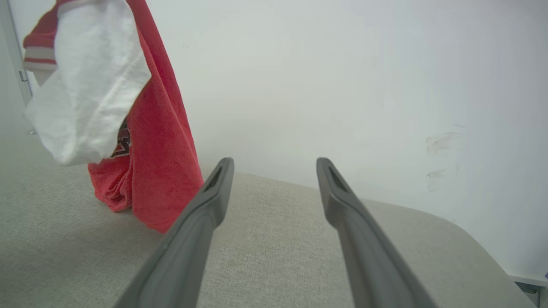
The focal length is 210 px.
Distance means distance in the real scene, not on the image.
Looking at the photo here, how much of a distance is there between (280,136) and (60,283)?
1.662 ft

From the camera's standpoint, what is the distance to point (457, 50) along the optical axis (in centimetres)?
45.9

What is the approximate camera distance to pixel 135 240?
25.2 cm

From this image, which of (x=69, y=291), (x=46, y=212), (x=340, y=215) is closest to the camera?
(x=340, y=215)

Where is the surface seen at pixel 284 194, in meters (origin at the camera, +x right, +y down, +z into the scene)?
(0.020, 0.082, 0.400)

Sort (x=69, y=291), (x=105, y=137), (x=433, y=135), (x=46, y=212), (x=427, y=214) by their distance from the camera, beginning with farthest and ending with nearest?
(x=433, y=135)
(x=427, y=214)
(x=46, y=212)
(x=69, y=291)
(x=105, y=137)

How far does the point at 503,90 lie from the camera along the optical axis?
46.6cm

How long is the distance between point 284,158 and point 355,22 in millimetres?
387

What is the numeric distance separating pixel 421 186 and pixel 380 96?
28.6 cm

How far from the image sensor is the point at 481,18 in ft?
1.404

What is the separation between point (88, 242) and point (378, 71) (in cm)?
62.6

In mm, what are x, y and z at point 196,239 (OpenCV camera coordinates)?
(-26, 30, 69)

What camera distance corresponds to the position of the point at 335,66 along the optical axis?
1.699ft

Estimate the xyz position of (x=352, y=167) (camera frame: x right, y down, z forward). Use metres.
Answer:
(0.228, 0.045, 0.600)

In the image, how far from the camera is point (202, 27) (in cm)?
54.1

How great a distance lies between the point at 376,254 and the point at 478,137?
0.673 metres

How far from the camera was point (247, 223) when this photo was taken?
0.306m

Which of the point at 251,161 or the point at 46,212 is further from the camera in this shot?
the point at 251,161

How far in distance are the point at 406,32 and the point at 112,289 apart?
675 millimetres

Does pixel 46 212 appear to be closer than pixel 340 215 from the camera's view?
No

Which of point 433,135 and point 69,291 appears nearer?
point 69,291

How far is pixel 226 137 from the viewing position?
63.7cm

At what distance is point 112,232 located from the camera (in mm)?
258
